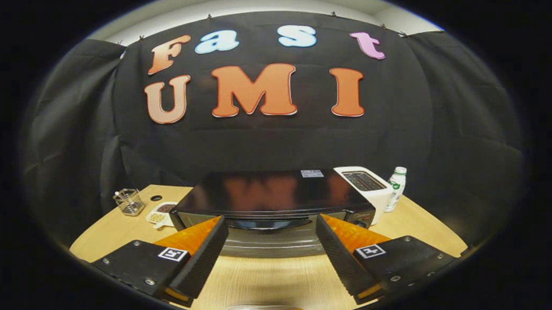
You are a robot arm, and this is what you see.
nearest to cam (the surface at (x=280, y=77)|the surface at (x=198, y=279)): The surface at (x=198, y=279)
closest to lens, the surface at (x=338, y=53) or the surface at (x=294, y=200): The surface at (x=294, y=200)
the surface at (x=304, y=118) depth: 30.0 in
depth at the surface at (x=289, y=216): 9.6 in
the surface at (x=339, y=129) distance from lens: 30.3 in
